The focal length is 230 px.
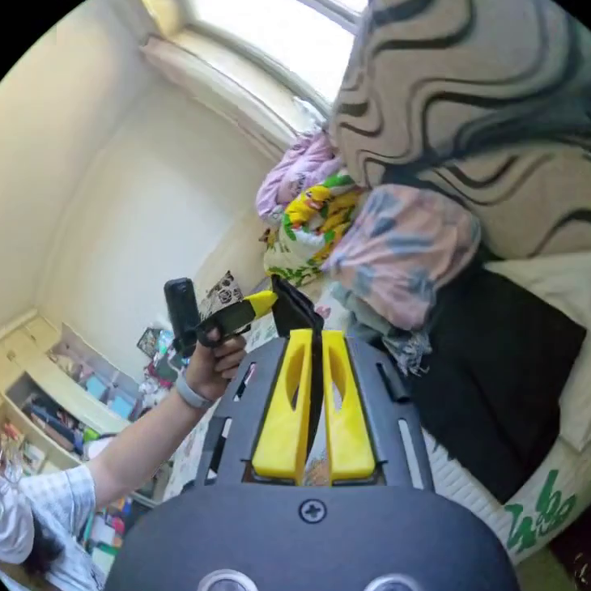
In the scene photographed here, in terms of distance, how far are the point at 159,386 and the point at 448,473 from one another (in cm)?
260.6

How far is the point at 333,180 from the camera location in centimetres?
92.2

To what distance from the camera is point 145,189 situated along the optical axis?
187.3 cm

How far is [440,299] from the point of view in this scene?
0.349 meters

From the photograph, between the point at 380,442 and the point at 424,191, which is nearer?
the point at 380,442

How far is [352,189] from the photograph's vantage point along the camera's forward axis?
0.933 metres

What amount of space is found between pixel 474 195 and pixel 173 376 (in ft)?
8.396

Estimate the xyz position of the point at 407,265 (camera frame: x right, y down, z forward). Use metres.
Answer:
(0.194, -0.058, 0.370)

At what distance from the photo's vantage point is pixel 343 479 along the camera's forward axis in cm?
5.1

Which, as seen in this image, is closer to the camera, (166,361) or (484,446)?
(484,446)

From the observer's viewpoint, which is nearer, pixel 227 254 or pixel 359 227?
pixel 359 227

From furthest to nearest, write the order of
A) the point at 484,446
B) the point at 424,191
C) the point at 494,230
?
the point at 424,191, the point at 494,230, the point at 484,446

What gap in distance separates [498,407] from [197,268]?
2.412m

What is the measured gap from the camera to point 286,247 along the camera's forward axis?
3.378 feet

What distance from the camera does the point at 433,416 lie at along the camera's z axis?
25.8cm

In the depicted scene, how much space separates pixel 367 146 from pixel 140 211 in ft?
7.490

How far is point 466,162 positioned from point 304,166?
84.8 centimetres

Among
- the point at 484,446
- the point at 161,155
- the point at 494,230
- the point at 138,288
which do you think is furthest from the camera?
the point at 138,288

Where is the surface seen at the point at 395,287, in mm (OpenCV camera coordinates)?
(174, -17, 376)

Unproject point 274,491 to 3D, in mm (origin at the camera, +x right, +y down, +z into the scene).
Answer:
(-6, 47, 42)

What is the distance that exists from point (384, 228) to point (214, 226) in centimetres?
201.7

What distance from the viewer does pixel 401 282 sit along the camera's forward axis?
372mm

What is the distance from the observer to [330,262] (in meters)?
0.498
